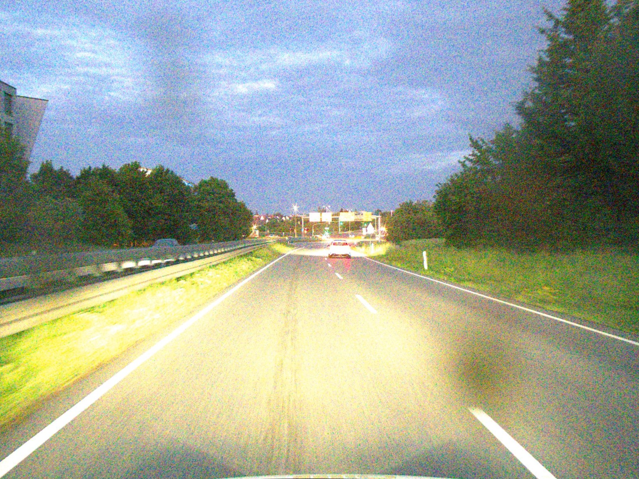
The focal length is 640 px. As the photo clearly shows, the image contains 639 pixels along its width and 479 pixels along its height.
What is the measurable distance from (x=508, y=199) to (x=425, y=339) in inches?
1361

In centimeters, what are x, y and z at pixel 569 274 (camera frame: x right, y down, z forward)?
(801, 108, 2078)

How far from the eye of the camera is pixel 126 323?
30.3 feet

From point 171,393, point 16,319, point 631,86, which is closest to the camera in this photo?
point 171,393

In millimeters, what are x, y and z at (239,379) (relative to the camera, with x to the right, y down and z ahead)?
(-863, 1439, 6970)

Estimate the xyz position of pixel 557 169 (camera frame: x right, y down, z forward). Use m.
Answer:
(13.62, -3.85, 37.15)

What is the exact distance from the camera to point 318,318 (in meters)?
12.4

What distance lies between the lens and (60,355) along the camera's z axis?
6.66 meters

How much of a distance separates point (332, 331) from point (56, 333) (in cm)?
468

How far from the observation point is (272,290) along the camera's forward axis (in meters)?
18.8

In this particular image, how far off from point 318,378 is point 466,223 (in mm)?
48111

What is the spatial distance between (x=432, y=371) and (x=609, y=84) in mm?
23010

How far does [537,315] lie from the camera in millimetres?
13282

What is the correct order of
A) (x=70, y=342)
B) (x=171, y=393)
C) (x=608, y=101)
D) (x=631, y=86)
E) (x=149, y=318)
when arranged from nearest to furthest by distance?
(x=171, y=393), (x=70, y=342), (x=149, y=318), (x=631, y=86), (x=608, y=101)

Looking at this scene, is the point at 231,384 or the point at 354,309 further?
the point at 354,309

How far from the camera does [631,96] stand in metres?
25.3

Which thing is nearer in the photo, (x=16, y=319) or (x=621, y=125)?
(x=16, y=319)

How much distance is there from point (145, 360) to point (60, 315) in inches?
45.7

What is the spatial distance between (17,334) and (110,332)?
139cm

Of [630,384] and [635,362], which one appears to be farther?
[635,362]

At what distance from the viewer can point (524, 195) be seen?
131 feet

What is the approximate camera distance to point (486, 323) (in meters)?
12.0

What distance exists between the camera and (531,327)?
11.5 meters
